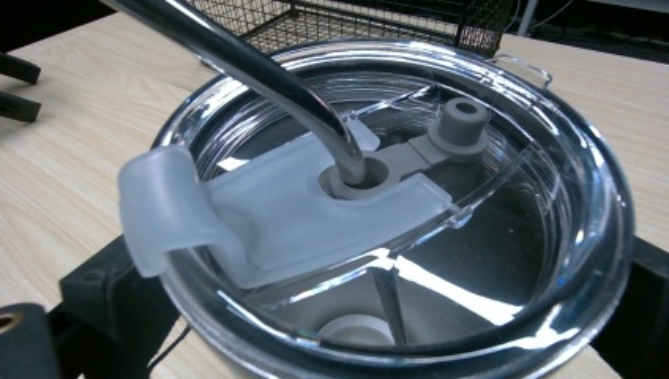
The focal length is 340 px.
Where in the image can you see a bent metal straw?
(261, 71)

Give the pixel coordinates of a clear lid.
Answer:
(411, 196)

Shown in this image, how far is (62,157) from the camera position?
322 millimetres

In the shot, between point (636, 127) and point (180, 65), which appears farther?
point (180, 65)

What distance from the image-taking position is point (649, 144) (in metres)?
0.306

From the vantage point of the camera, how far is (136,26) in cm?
53.4

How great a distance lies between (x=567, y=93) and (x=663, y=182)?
0.436ft

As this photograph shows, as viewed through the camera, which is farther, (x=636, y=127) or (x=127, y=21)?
(x=127, y=21)

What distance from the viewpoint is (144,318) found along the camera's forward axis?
6.4 centimetres

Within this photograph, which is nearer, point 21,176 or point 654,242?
point 654,242

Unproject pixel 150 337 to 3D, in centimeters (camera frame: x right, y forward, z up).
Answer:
(-3.6, 6.7, -2.9)

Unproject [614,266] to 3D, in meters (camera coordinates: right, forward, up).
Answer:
(0.050, 0.060, -0.014)

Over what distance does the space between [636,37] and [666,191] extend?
6.676 feet

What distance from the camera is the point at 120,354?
0.198ft

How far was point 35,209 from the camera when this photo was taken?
0.278 meters

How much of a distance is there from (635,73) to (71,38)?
0.753m

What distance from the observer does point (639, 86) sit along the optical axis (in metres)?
0.371

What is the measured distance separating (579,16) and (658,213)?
6.544 ft

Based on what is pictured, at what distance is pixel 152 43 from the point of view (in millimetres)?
489
